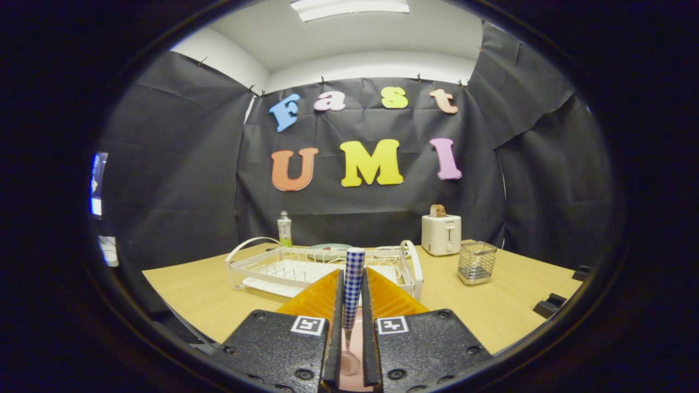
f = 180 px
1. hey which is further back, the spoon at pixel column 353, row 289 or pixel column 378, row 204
pixel column 378, row 204
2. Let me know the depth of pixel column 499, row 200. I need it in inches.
~32.6 inches
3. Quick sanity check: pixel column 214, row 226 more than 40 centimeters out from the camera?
yes
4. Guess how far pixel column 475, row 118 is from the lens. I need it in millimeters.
~909 millimeters
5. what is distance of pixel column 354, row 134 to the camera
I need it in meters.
~0.995 meters
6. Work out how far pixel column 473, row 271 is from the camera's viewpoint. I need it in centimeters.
~30.4 centimeters
